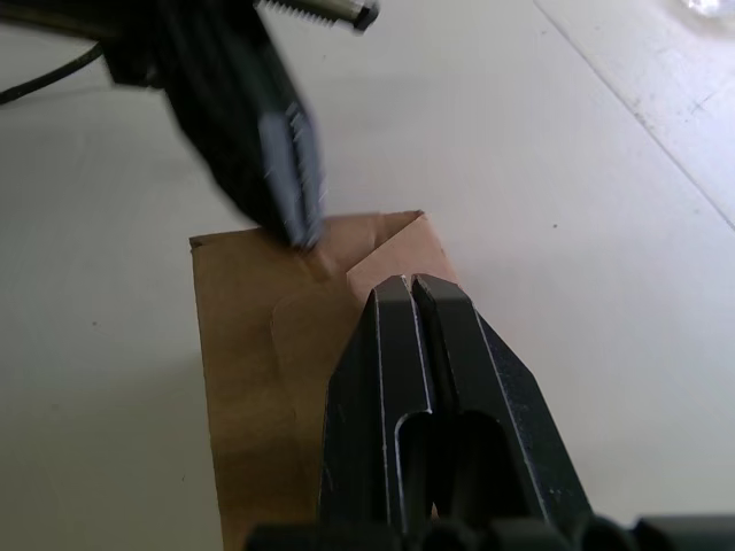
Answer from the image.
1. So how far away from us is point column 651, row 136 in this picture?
approximately 28.8 centimeters
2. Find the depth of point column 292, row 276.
approximately 11.2 centimeters
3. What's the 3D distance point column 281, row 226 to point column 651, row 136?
approximately 28.7 centimeters
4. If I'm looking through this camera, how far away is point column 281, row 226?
approximately 10.4 centimeters
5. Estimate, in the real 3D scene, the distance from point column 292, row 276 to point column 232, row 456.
approximately 4.3 centimeters
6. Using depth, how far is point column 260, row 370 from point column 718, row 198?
approximately 29.1 centimeters
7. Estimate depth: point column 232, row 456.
approximately 9.1 centimeters
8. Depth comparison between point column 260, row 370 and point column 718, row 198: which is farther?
point column 718, row 198
